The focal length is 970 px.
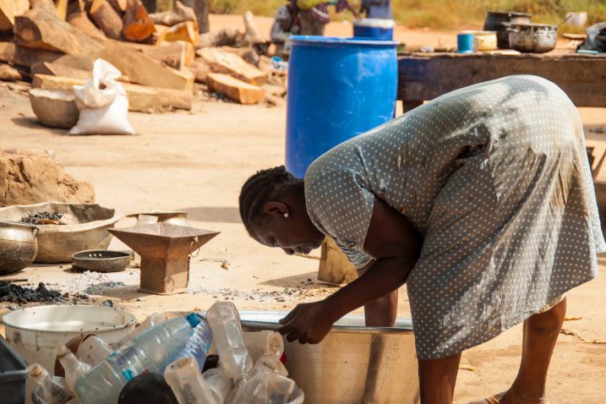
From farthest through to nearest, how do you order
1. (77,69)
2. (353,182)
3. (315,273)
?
(77,69)
(315,273)
(353,182)

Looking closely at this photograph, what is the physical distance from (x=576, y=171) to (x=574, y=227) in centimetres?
19

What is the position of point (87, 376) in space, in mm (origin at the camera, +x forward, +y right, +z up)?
(2790, -613, -497)

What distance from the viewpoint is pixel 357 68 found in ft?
20.3

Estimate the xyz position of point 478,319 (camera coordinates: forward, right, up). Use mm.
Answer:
(2872, 522, -348)

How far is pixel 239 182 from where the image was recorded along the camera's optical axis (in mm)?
8416

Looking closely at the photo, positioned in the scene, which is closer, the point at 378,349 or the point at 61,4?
the point at 378,349

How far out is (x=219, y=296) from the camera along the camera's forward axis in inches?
201

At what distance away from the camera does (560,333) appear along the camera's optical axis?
15.4 feet

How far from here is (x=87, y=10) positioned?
1430cm

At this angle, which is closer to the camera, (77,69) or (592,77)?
(592,77)

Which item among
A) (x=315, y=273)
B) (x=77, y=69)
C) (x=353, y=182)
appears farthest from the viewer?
(x=77, y=69)

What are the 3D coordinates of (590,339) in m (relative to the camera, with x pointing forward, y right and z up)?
(4.54, 1.36, -0.65)

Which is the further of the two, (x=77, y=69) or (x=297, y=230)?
(x=77, y=69)

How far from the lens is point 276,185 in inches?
114

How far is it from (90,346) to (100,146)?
272 inches

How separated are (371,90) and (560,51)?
2086 mm

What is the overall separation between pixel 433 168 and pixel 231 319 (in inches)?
30.0

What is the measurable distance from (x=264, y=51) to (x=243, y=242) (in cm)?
1094

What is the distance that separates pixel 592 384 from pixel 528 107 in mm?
1556

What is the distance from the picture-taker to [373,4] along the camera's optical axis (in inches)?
588

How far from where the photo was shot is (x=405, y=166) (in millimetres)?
2862

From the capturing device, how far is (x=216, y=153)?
32.1 feet
